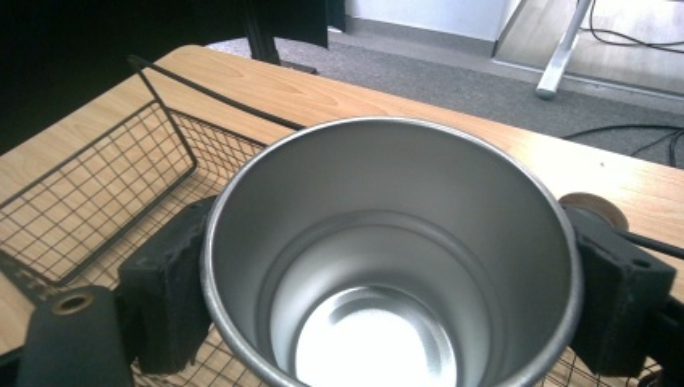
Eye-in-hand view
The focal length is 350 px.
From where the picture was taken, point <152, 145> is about 37.0 cm away.
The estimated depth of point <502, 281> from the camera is 9.1 cm.
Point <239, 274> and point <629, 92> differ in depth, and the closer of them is point <239, 274>.
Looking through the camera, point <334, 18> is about 185.7 cm away.
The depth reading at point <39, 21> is 90.9 cm.
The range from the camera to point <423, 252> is 11.2 cm.
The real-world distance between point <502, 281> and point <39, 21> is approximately 125.5 cm.
